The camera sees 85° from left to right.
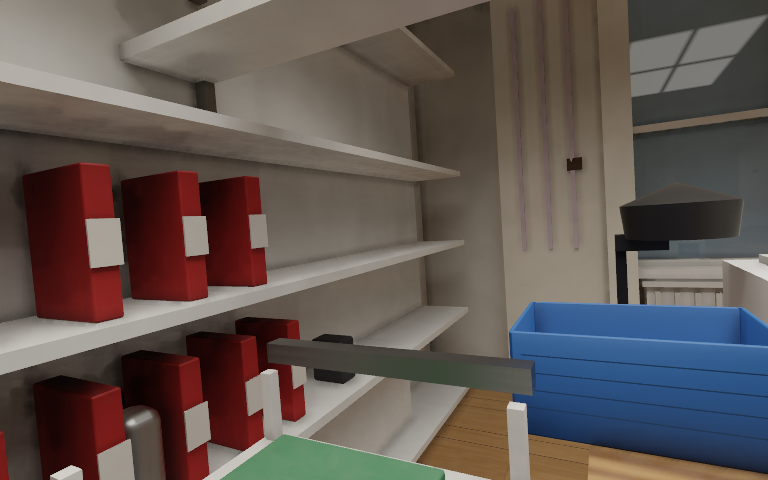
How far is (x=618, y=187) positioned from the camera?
226.6 cm

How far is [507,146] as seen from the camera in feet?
8.51

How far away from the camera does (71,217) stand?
2.595 feet

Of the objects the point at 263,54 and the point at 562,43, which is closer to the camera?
the point at 263,54

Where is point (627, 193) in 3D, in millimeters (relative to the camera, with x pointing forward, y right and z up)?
(2249, 1300, 248)

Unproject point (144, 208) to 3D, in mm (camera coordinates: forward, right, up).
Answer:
(1007, -572, 75)

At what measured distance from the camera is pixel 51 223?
825 mm

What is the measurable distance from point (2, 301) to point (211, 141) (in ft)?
1.88

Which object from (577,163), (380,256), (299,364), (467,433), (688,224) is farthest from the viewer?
(577,163)

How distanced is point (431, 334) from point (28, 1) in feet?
6.09

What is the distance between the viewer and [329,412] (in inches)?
52.01

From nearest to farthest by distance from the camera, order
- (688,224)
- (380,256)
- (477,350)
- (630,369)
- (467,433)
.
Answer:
1. (630,369)
2. (688,224)
3. (380,256)
4. (467,433)
5. (477,350)

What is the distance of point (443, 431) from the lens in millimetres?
2233

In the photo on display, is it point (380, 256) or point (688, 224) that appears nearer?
point (688, 224)

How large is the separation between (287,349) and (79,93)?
1.919 ft

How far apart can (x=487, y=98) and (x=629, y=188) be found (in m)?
1.08

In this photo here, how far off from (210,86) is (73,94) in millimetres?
640

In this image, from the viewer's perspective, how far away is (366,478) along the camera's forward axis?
0.59 metres

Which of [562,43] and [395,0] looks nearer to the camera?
[395,0]

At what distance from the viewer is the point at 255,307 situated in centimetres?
149.3

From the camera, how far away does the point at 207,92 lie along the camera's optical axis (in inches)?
51.06

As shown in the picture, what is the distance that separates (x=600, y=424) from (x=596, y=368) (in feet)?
0.30

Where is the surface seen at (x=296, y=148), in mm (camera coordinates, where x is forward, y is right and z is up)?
(1324, -275, 288)
